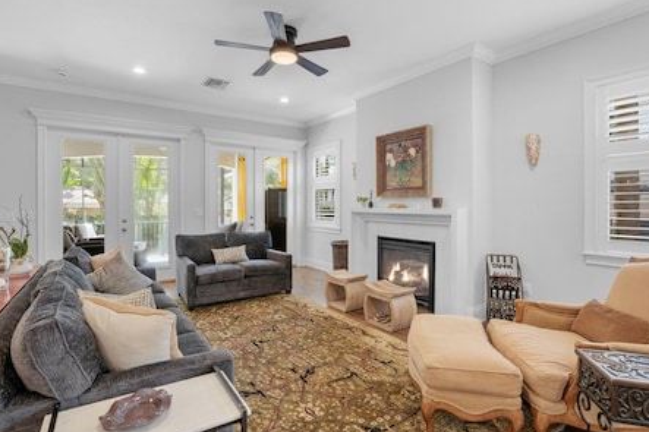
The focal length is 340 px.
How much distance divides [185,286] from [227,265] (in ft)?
1.77

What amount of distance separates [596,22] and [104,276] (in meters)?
4.71

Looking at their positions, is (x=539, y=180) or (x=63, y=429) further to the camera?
(x=539, y=180)

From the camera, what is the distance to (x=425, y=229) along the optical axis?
3954 mm

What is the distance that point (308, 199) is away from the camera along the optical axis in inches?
263

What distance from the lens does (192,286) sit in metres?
3.81

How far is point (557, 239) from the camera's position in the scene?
11.1 feet

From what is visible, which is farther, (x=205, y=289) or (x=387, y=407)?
(x=205, y=289)

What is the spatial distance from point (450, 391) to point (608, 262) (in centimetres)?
224

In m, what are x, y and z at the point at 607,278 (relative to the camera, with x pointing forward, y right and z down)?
(3.12, 2.44, 0.54)

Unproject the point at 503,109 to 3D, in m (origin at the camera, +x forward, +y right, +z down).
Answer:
(3.73, 1.89, -1.15)

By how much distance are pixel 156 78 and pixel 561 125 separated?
15.0ft

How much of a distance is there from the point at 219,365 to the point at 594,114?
3.64 meters

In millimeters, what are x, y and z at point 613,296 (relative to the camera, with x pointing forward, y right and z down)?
(2212, 1761, 494)

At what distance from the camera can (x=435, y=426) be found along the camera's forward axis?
201cm

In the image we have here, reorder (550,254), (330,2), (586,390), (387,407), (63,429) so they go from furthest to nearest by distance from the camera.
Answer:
(550,254) > (330,2) > (387,407) > (586,390) > (63,429)

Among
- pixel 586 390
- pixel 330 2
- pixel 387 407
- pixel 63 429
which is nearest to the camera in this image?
pixel 63 429

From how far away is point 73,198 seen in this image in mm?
4580

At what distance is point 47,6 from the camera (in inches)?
102

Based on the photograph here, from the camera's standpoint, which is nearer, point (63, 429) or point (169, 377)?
point (63, 429)

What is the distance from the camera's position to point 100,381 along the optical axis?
52.1 inches

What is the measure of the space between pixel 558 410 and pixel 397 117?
3.40m

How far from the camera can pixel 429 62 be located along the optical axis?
12.6ft
